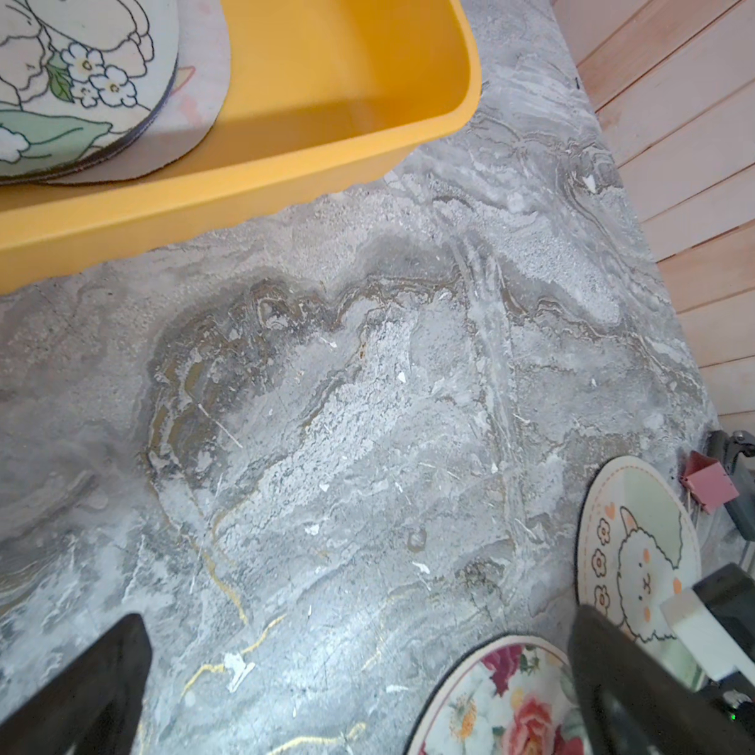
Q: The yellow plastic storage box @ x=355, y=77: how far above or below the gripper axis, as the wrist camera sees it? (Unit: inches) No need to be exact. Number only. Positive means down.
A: -5
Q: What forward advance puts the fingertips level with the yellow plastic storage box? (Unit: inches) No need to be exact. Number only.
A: 10
